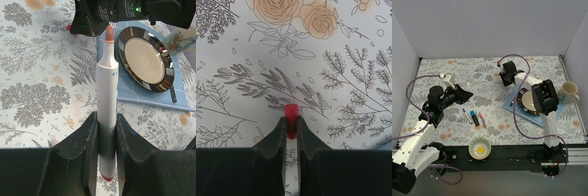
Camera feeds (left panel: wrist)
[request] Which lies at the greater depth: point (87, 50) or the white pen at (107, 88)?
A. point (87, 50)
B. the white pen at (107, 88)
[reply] A
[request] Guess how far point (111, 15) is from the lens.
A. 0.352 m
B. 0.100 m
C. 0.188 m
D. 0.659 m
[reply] A
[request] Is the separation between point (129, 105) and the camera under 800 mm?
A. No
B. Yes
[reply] B
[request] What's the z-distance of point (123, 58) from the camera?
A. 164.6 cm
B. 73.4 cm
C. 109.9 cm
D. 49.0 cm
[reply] D
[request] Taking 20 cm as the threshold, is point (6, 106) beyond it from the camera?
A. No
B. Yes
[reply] B
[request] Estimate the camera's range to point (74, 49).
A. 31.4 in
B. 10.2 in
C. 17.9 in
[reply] C
